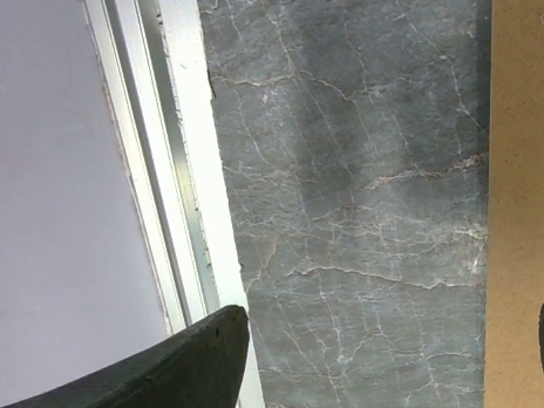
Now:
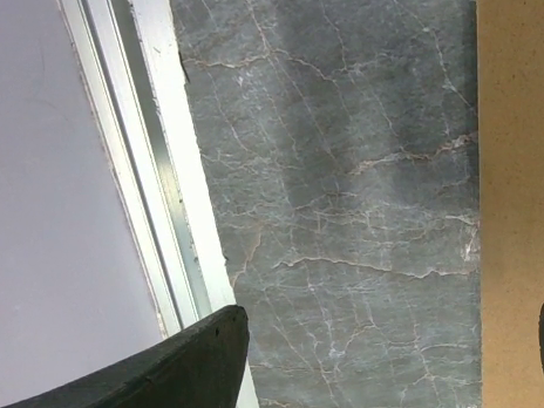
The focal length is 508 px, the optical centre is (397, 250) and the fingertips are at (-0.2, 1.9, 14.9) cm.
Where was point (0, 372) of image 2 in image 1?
[17, 370]
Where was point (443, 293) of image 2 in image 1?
[450, 304]
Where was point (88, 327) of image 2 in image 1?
[100, 329]
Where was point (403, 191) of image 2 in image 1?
[416, 206]
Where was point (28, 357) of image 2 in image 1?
[43, 356]
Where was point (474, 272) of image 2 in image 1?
[480, 284]
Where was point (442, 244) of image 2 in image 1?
[451, 257]
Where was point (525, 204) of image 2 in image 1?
[531, 221]
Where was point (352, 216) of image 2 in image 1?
[365, 228]
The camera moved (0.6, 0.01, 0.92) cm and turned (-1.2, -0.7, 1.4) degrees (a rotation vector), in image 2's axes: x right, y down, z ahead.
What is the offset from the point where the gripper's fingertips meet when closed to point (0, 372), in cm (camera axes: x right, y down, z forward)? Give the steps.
Same point in image 1: (17, 370)
Lens distortion: small
With the camera's turn undone = (17, 370) rotated by (1.2, 0.7, -1.4) degrees = (31, 367)
Shift in x = 31 - 0 = 31 px
Pixels from centre = 31 - 397 = -366 px
Depth = (focal length * move right - pixels from centre * move ahead) / shift = (508 * 0.6 - (-366) * 0.92) / 31 = (304.8 - (-336.72)) / 31 = 641.52 / 31 = 20.7 cm
Right of the camera ~ -16.4 cm
Down from the camera ~ 5.0 cm
Offset = (right, down, depth) - fingertips = (-16.4, 5.0, 20.7) - (-0.2, 1.9, 14.9) = (-16.2, 3.1, 5.8) cm
Would the fingertips close on that exact spot? no
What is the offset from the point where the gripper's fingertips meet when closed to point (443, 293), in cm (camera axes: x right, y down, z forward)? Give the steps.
Same point in image 1: (450, 304)
Lens distortion: small
With the camera's turn undone = (450, 304) rotated by (1.2, 0.7, -1.4) degrees = (457, 292)
Shift in x = 457 - 443 = 14 px
Pixels from centre = 457 - 397 = 60 px
Depth = (focal length * move right - pixels from centre * move ahead) / shift = (508 * 0.6 - 60 * 0.92) / 14 = (304.8 - 55.2) / 14 = 249.6 / 14 = 17.8 cm
Right of the camera = (x - centre x) * depth / focal length = (443 - 397) * 17.8 / 508 = 1.6 cm
Down from the camera = (y - centre y) * depth / focal length = (293 - 250) * 17.8 / 508 = 1.5 cm
Offset = (right, down, depth) - fingertips = (1.6, 1.5, 17.8) - (-0.2, 1.9, 14.9) = (1.8, -0.4, 2.9) cm
Would the fingertips close on that exact spot? no
